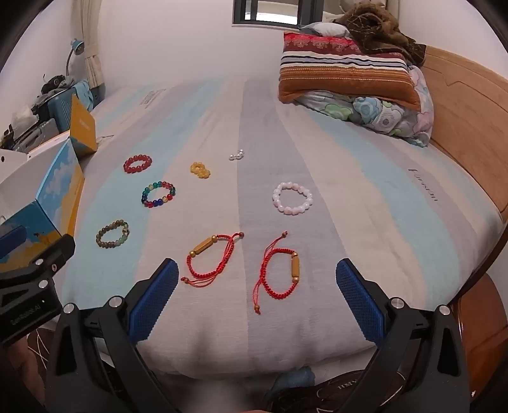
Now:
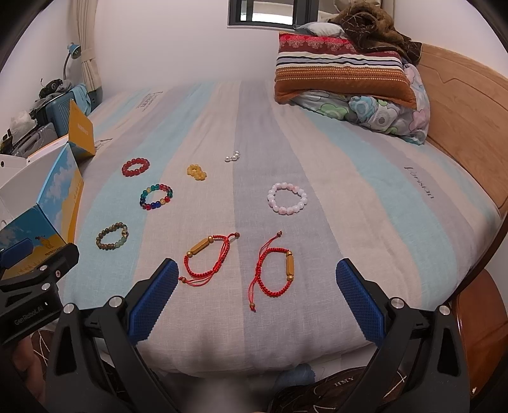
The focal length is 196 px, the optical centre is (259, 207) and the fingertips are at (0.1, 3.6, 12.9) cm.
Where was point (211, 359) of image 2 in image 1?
[213, 361]
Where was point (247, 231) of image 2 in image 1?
[252, 231]
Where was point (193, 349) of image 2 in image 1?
[195, 352]
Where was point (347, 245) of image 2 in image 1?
[353, 247]
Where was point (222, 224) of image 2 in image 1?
[226, 223]
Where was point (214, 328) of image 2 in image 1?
[218, 330]
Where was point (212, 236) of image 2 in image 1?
[216, 236]
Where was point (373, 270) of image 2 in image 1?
[379, 273]
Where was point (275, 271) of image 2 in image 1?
[280, 272]
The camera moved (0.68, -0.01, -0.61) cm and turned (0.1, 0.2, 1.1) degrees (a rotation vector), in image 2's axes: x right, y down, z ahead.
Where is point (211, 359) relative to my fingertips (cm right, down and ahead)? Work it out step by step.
Same point in image 1: (213, 361)
Lens distortion: too large to triangulate
Estimated depth ≈ 16.3 cm
Right of the camera ≈ -5.3 cm
Down from the camera ≈ 16.7 cm
From the fingertips = (right, down, depth) - fingertips = (-5.3, 16.7, 16.3) - (0.1, 3.6, 12.9) = (-5.4, 13.1, 3.4) cm
Would the fingertips close on that exact spot? no
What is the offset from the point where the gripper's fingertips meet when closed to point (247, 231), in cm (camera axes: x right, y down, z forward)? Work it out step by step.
Same point in image 1: (252, 231)
Lens distortion: small
With the camera's turn undone = (252, 231) rotated by (-0.1, -0.2, -1.1) degrees = (252, 231)
Shift in x = 252 - 247 = 5 px, too small to triangulate
Estimated depth ≈ 28.7 cm
Right of the camera = (x - centre x) × depth / focal length = (247 - 259) × 28.7 / 196 = -1.8 cm
Down from the camera = (y - centre y) × depth / focal length = (231 - 207) × 28.7 / 196 = 3.5 cm
From the fingertips = (right, down, depth) - fingertips = (-1.8, 3.5, 28.7) - (0.1, 3.6, 12.9) = (-1.9, -0.1, 15.8) cm
Would the fingertips close on that exact spot? no
